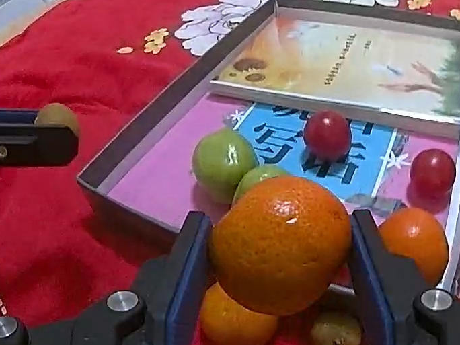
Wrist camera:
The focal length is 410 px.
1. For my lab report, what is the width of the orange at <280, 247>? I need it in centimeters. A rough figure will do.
4 cm
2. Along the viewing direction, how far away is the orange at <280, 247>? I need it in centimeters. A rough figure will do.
10 cm
